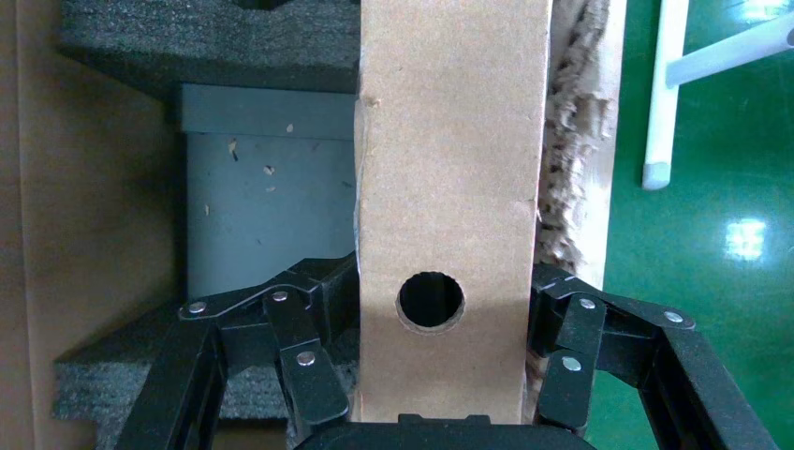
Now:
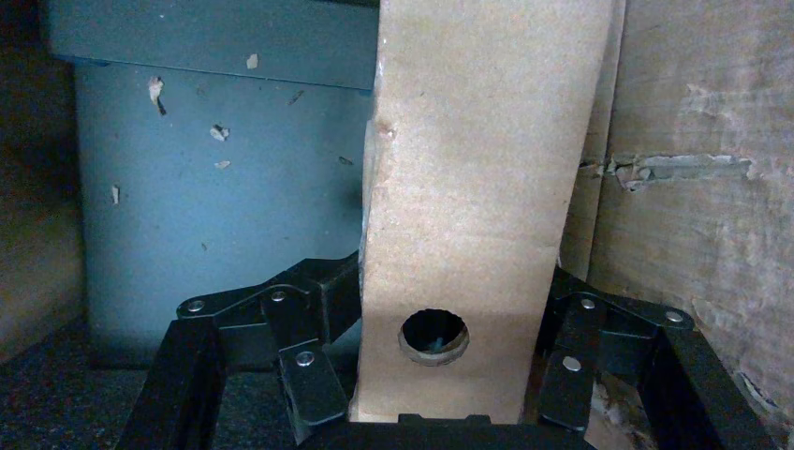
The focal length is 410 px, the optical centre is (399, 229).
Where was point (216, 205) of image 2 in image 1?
[267, 215]
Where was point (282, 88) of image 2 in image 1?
[307, 142]
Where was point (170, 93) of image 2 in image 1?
[241, 148]
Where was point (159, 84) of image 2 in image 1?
[234, 143]
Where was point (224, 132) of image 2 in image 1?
[272, 169]
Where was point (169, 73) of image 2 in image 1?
[240, 137]
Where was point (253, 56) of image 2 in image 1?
[290, 125]
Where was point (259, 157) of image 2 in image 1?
[293, 184]
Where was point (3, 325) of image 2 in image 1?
[138, 293]
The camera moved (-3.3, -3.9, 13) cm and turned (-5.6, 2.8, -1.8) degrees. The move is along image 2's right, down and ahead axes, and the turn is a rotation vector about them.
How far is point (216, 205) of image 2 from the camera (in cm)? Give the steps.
In image 1: (267, 215)
Lens distortion: small
Corrected for the turn = (267, 215) rotated by (5.6, -2.8, 1.8) degrees = (244, 169)
Shift in y = 169 - 205 = -36 px
Pixels from centre = 169 - 229 = -60 px
Depth = (focal length * move down - pixels from centre * move ahead) / shift = (410 * (-3.9) - (-60) * 13) / (-36) = (-1599 - (-780)) / (-36) = -819 / (-36) = 22.8 cm
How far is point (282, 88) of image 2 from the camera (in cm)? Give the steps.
In image 1: (307, 142)
Lens distortion: small
Corrected for the turn = (307, 142) rotated by (5.6, -2.8, 1.8) degrees = (286, 94)
Shift in y = 94 - 88 = 6 px, too small to triangulate
Depth by eye ≈ 21.6 cm
